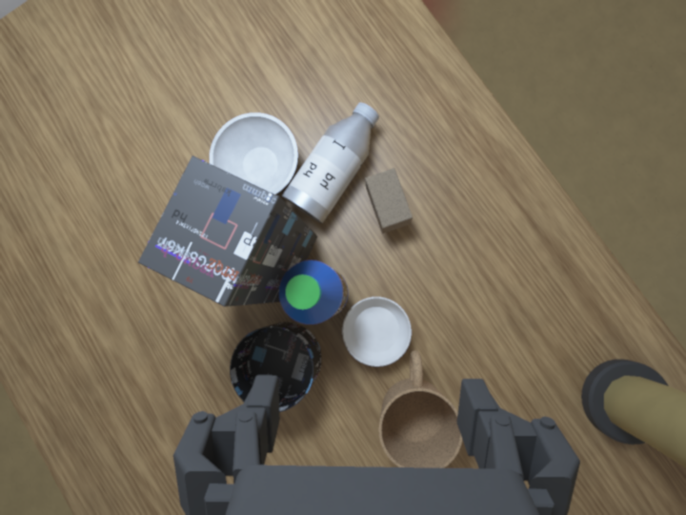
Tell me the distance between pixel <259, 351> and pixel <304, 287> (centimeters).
18.1 centimeters
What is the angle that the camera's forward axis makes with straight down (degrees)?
6°
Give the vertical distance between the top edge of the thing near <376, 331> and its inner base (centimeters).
2.3 centimeters
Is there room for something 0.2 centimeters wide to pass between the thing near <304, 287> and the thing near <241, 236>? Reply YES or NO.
YES
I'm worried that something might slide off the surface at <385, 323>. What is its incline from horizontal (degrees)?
0°
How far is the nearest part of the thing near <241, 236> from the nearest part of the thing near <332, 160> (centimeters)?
1.5 centimeters
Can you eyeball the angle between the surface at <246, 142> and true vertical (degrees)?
52°
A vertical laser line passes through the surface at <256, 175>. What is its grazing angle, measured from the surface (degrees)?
89°
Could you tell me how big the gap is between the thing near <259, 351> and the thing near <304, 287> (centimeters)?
1.6 centimeters
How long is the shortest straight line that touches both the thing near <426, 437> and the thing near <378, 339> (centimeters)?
0.7 centimeters
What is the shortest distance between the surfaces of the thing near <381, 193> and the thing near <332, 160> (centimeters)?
1.6 centimeters
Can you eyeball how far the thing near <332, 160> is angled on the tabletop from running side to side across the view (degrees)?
56°
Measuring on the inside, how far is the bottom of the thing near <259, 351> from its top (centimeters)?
6.7 centimeters
